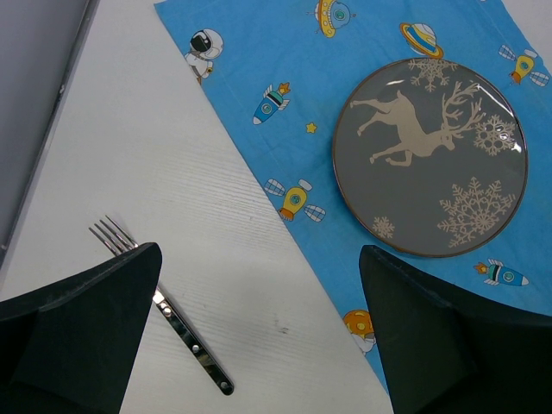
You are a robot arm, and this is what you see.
(1) Suppose the reindeer plate at (429,151) moved straight down the image without any sideways drift. Would it end up in the left half of the frame?
Solution: No.
(2) Should a planner that only sees the left half of the picture be able to grasp the reindeer plate at (429,151)?
Solution: No.
